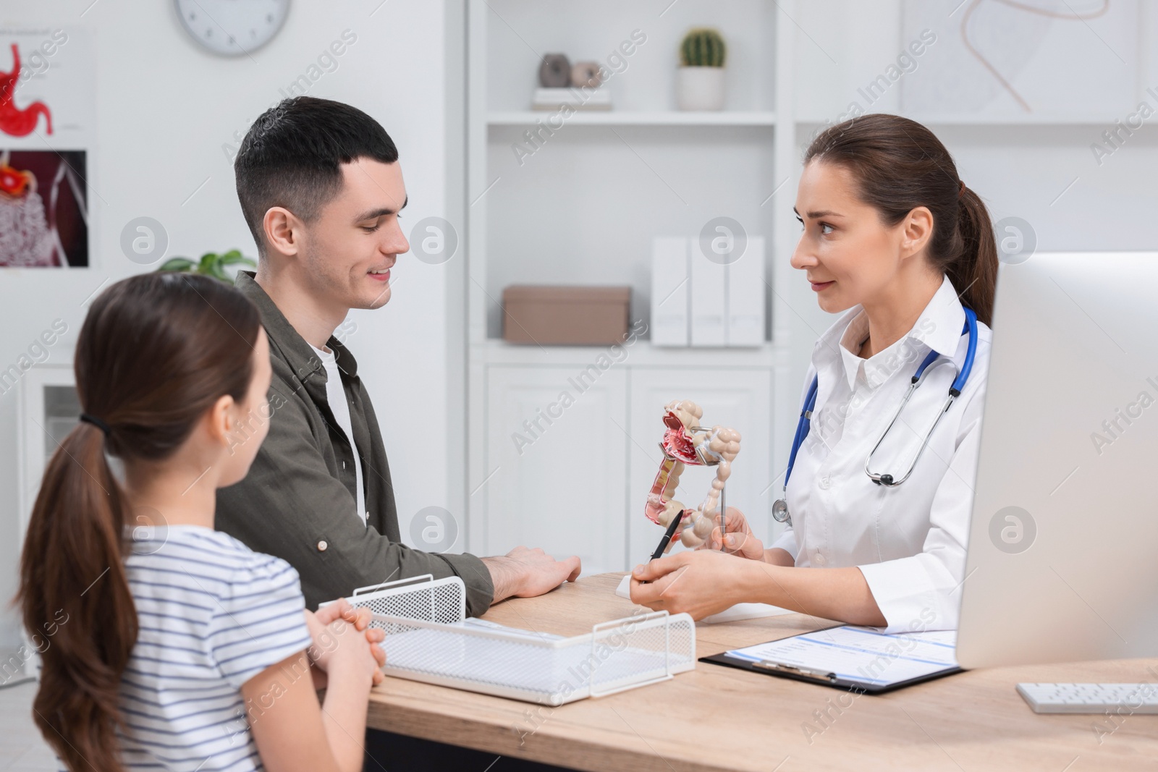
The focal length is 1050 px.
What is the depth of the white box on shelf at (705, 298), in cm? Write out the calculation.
Opposite edges: (696, 238), (695, 346)
Real size ≈ 35.4 cm
Size in the image = √((696 − 695)² + (346 − 238)²) = 108 px
Distance = focal length × real size / size in the image = 1050 × 35.4 / 108 = 344.2 cm
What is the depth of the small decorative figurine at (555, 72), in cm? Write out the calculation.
Opposite edges: (555, 53), (555, 87)
Real size ≈ 11.9 cm
Size in the image = 87 − 53 = 34 px
Distance = focal length × real size / size in the image = 1050 × 11.9 / 34 = 367.5 cm
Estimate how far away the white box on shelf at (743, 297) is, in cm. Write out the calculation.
Opposite edges: (748, 236), (748, 346)
Real size ≈ 35.7 cm
Size in the image = 346 − 236 = 110 px
Distance = focal length × real size / size in the image = 1050 × 35.7 / 110 = 340.8 cm
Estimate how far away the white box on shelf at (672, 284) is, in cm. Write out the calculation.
Opposite edges: (670, 237), (669, 346)
Real size ≈ 35.8 cm
Size in the image = √((670 − 669)² + (346 − 237)²) = 109 px
Distance = focal length × real size / size in the image = 1050 × 35.8 / 109 = 344.9 cm
